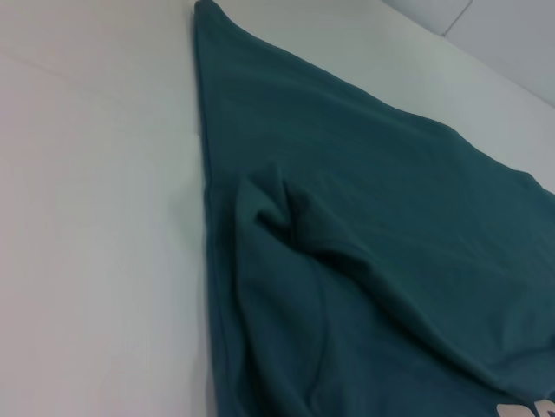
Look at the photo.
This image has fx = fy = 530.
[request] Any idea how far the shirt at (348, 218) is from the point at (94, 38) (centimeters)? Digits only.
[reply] 19.6
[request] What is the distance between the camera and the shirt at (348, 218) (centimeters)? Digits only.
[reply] 34.5
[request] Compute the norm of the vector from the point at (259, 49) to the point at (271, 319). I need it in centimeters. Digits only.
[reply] 27.8
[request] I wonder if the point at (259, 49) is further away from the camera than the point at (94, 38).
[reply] Yes
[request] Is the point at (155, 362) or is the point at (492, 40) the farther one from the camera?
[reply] point at (492, 40)
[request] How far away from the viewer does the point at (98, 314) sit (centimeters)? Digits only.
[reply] 20.3
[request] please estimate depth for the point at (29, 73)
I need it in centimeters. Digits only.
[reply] 27.7
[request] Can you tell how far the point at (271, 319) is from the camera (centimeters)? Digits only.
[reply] 23.6
